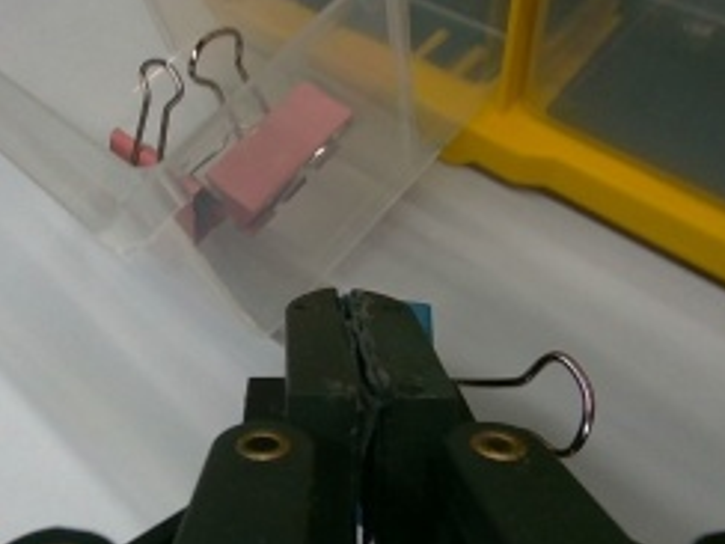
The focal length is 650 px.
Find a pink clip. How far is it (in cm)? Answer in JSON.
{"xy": [262, 164], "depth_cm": 13.3}
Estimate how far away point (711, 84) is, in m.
0.15
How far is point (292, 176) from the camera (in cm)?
14.5
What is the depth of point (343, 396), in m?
0.08
